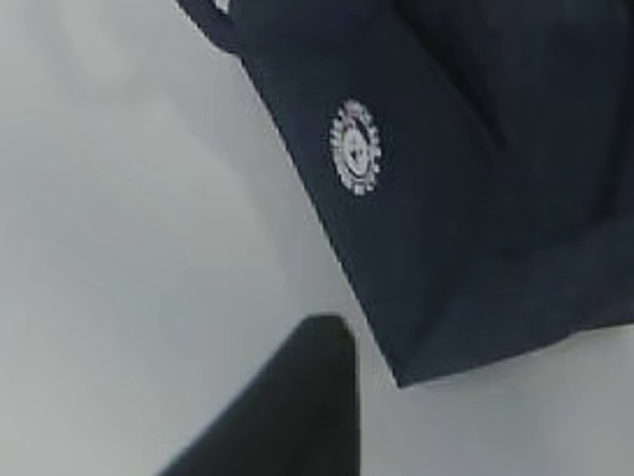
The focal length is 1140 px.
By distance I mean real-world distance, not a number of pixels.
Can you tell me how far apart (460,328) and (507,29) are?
12.0cm

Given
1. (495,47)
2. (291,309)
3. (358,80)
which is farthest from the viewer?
(291,309)

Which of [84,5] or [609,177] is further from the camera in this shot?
[84,5]

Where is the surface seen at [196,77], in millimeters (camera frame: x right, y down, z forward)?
(-55, -73, 532)

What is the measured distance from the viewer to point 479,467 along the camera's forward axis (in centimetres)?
43.1

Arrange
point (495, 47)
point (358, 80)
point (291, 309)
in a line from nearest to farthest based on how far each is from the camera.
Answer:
1. point (495, 47)
2. point (358, 80)
3. point (291, 309)

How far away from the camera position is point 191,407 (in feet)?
1.472

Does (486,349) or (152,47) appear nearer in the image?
(486,349)

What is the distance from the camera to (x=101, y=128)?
1.700 ft

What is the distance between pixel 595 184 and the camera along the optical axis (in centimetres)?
34.5

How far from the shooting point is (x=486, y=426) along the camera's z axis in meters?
0.438

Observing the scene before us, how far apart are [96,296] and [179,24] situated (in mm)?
145

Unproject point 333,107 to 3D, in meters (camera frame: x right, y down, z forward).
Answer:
(0.005, -0.046, 0.407)

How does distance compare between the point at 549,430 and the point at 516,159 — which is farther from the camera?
the point at 549,430

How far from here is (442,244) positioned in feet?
1.190

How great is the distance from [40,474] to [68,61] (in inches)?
7.56

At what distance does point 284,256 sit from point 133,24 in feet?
0.485

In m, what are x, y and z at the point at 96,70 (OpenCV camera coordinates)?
(-0.099, -0.077, 0.536)

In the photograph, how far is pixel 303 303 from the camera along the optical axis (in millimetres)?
469

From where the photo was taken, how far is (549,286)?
375 millimetres

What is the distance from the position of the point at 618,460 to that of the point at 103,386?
0.194 meters

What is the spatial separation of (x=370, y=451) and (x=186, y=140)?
163 millimetres

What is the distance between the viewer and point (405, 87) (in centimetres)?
35.5
